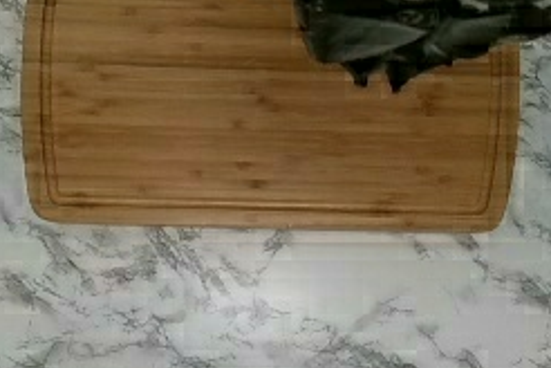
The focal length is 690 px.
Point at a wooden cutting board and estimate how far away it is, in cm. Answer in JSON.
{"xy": [220, 106], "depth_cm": 58.6}
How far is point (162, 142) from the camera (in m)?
0.582
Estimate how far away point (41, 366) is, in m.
0.582
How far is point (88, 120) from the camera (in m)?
0.583
